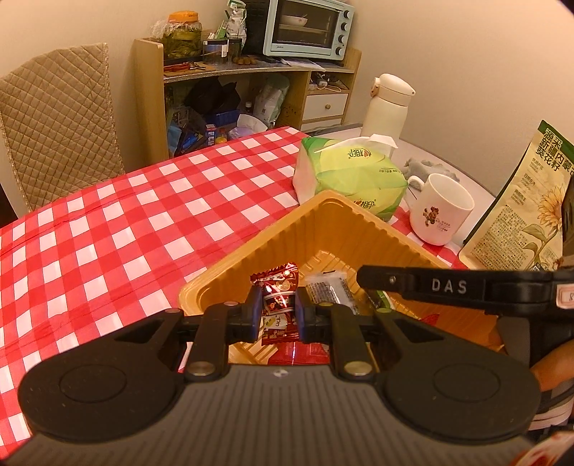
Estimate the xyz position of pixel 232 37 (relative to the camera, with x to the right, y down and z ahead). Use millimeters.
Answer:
(-186, -746, 853)

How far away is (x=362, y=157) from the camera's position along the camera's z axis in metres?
0.33

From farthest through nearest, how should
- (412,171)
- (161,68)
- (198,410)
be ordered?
(161,68)
(412,171)
(198,410)

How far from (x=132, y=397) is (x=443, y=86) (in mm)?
1183

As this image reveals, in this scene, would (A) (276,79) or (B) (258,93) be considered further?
(B) (258,93)

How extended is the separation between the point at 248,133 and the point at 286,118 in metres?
0.21

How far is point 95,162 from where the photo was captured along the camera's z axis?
2.568ft

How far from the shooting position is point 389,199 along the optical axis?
340 mm

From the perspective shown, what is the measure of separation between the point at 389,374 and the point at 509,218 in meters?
0.39

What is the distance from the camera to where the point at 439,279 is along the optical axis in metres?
0.12

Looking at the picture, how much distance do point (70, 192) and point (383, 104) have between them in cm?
102.0

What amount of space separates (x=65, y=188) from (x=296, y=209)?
36.73 inches

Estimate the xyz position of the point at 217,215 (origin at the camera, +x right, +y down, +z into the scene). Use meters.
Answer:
(-0.082, -0.015, 0.346)

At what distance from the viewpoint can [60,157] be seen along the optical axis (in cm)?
67.3

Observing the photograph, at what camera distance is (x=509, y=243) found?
0.950 feet

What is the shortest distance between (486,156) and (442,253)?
2.542 ft

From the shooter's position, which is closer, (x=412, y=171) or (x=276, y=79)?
(x=412, y=171)

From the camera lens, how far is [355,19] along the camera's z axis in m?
0.93

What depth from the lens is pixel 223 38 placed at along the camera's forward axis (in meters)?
0.85

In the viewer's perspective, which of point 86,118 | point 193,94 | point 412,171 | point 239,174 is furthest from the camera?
point 193,94

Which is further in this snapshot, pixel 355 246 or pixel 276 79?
pixel 276 79

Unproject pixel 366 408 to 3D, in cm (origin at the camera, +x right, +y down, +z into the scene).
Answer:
(1.8, 3.9, 4.5)

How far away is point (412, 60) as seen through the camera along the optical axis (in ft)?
2.79
